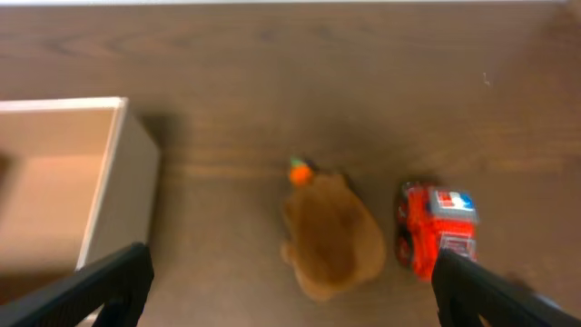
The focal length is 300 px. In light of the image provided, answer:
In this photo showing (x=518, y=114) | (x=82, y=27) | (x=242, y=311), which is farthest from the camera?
(x=82, y=27)

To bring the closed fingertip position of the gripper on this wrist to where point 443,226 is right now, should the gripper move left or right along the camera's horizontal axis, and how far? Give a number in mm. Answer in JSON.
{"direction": "right", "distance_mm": 140}

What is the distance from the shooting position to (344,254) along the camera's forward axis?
26.6 cm

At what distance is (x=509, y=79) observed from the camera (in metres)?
0.433

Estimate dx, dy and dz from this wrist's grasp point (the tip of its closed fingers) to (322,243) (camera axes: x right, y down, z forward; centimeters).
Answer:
(3.2, 4.0, 17.6)

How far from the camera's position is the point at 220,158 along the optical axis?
0.363 m

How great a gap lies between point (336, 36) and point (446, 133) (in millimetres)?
224

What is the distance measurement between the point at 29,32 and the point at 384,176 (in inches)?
22.66

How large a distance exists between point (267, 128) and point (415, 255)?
0.225m

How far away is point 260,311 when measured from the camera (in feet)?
0.936

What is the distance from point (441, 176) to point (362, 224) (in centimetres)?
14.7

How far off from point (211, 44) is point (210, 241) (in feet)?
0.995

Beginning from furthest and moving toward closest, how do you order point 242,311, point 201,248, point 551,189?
point 551,189 → point 201,248 → point 242,311

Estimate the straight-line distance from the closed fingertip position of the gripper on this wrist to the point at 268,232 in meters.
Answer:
0.231

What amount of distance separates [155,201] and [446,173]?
0.346 meters

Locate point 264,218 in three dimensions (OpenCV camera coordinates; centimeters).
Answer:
(-2.6, 6.2, 32.8)

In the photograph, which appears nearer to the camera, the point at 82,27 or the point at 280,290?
the point at 280,290

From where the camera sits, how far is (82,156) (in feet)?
1.116

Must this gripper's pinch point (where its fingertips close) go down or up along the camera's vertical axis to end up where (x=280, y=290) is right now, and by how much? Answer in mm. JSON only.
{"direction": "down", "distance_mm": 93}

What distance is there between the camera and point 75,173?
1.118 ft

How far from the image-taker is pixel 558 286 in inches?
11.79

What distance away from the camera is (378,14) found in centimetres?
49.4

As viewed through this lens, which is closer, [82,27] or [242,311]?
[242,311]

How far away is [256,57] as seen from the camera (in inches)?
17.44

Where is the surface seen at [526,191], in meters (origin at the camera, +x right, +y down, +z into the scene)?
(0.286, 0.035, 0.349)

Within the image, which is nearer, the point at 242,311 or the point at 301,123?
the point at 242,311

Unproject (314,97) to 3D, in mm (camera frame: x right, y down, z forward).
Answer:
(37, -90, 410)
